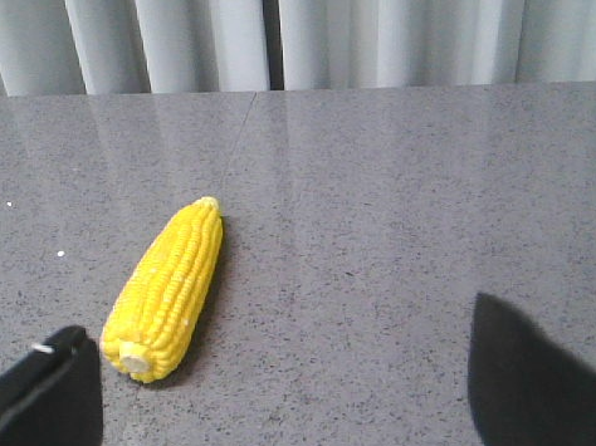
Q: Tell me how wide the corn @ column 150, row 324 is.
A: Roughly 47 mm.
